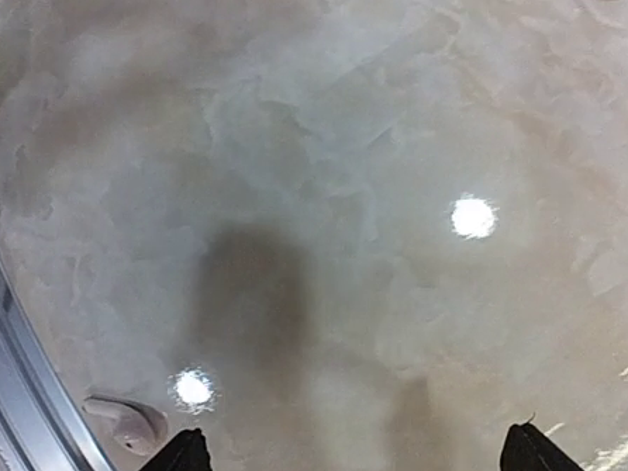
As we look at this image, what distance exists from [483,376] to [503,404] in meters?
0.013

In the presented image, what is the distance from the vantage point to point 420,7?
0.533 feet

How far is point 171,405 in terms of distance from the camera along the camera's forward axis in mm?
168

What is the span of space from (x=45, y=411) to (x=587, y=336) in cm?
21.7

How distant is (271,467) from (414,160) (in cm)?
12.2

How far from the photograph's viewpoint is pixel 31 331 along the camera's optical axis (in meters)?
0.176

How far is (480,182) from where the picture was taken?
158 mm

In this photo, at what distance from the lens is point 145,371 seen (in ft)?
0.556

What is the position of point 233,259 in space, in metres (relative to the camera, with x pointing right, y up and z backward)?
(-0.028, -0.008, -0.167)

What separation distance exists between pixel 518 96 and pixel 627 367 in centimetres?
11.0

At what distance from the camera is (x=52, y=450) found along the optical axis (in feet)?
0.570

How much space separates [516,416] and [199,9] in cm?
19.6

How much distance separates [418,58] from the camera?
162 mm

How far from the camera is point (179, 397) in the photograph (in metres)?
0.168

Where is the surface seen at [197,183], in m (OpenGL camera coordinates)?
(-0.042, 0.018, -0.170)

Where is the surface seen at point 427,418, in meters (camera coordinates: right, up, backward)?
(0.039, -0.064, -0.157)

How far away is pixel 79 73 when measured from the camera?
178mm

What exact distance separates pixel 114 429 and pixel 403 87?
0.171 meters
